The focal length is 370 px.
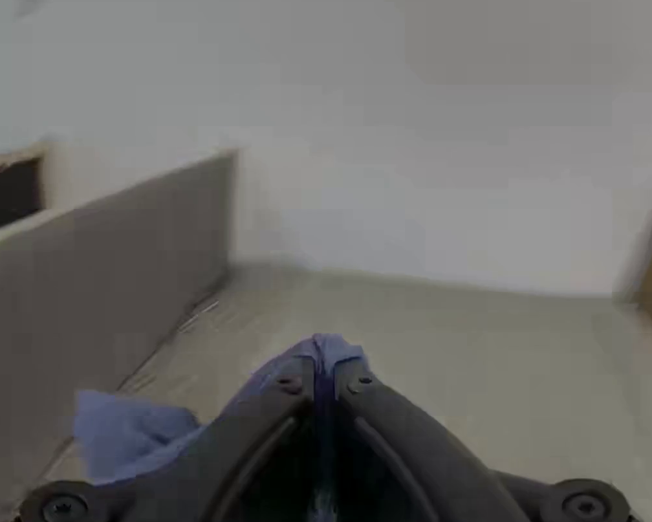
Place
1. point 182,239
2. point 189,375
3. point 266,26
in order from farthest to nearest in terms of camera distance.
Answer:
point 266,26
point 182,239
point 189,375

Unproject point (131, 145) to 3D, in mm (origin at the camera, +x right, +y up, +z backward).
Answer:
(-701, 396, -1157)

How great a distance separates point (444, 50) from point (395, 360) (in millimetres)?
851

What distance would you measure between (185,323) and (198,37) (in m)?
0.872

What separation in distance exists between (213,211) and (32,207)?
2.990ft

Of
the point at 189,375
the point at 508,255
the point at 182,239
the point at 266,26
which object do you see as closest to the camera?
the point at 189,375

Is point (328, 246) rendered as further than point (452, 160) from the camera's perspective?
Yes

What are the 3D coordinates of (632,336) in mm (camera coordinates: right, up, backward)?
(954, -272, -886)

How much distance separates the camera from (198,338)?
0.844m

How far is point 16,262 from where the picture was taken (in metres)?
0.377

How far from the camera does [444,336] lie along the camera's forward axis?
0.923m

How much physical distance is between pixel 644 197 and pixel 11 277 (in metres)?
1.657

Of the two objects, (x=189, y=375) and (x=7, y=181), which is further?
(x=7, y=181)

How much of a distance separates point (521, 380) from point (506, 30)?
0.949 m

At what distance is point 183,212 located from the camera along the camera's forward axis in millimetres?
827

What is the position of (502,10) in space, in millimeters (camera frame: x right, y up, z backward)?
(524, 711, -820)

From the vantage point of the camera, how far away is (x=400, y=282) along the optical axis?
120.6cm

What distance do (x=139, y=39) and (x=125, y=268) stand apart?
2.938 feet

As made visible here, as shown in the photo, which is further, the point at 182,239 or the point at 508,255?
the point at 508,255

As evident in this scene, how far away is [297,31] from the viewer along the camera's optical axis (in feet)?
3.082

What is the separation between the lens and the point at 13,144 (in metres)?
1.240

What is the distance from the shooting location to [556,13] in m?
0.789

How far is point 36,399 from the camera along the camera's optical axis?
41.3cm
